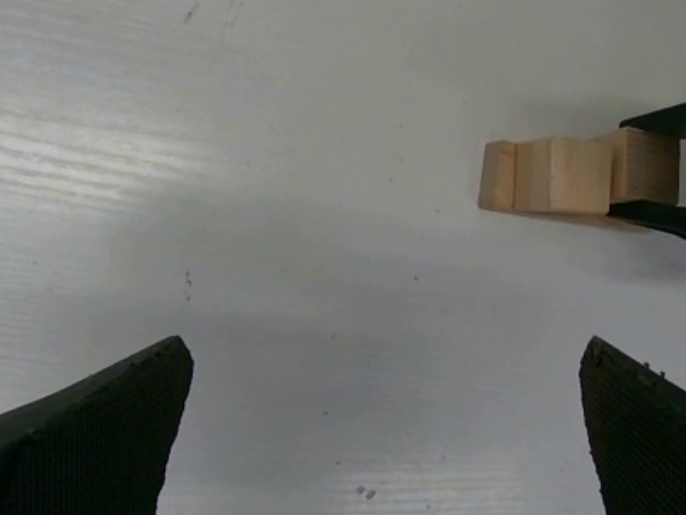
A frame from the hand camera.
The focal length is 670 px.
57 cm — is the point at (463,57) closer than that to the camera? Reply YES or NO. YES
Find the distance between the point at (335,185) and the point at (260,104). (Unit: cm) 4.4 cm
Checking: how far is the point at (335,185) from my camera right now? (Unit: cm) 28.3 cm
